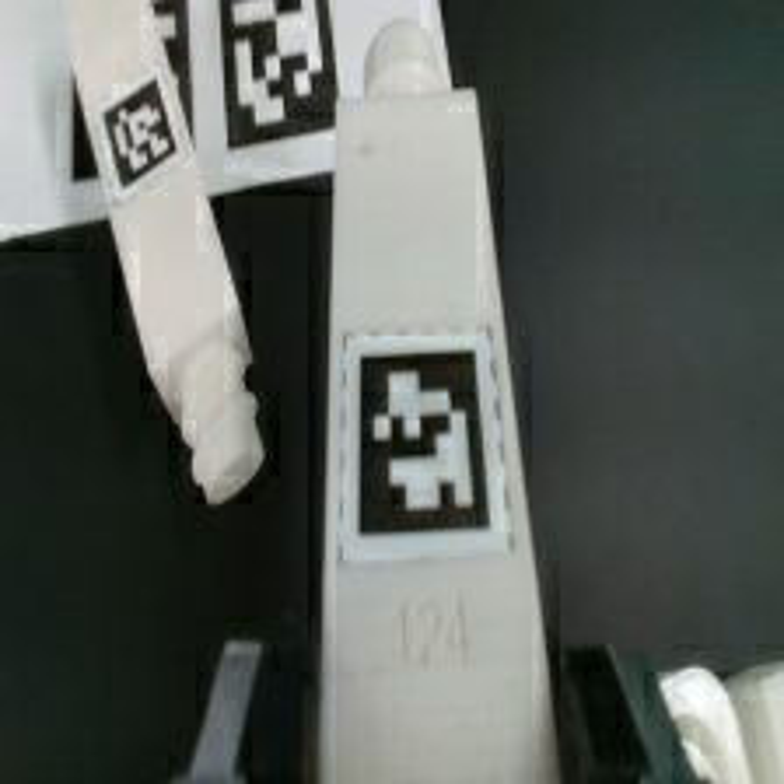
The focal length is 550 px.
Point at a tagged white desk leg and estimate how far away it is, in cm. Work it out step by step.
Pixel: (183, 299)
Opposite edges: (119, 257), (214, 232)
Size in the image = √((214 − 119)² + (257 − 232)²) = 98 px
Real size ≈ 3.2 cm
Depth = focal length × real size / size in the image = 550 × 3.2 / 98 = 18.0 cm
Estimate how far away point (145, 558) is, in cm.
19.4
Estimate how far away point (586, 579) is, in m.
0.206
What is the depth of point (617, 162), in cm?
24.6
